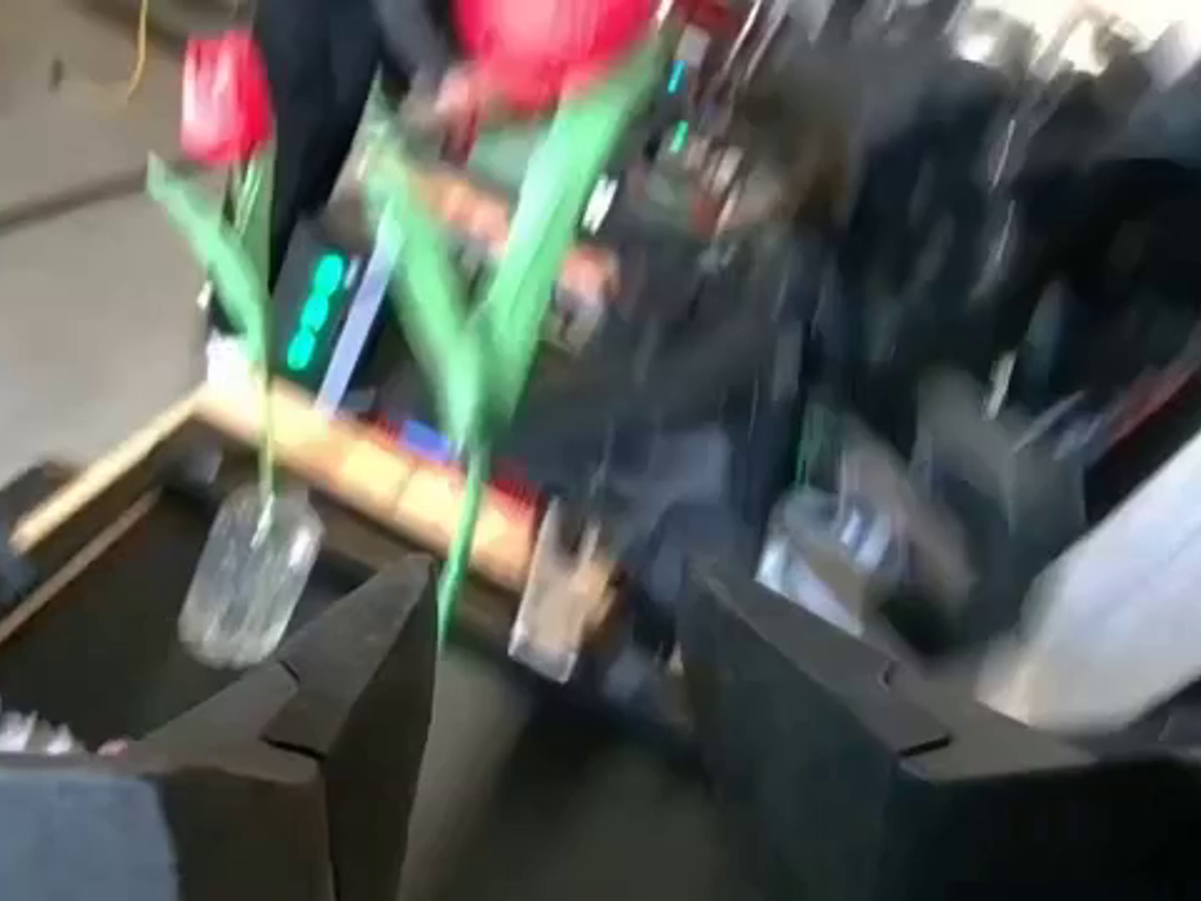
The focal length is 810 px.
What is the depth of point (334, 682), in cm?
6.8
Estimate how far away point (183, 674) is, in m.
0.479
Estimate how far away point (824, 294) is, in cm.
20.7
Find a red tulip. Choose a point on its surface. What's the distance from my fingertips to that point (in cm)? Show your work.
Where the fingertips would meet: pixel (568, 599), depth ≈ 11.0 cm
Red tulip: pixel (223, 71), depth ≈ 33.9 cm
Ahead = object depth - fingertip depth = 33.9 - 11.0 = 22.9 cm
Right of the fingertips ≈ -12.3 cm
Down from the fingertips ≈ -18.2 cm
Distance = sqrt(ahead^2 + right^2 + down^2) = sqrt(22.9^2 + (-12.3)^2 + (-18.2)^2) = 31.7 cm
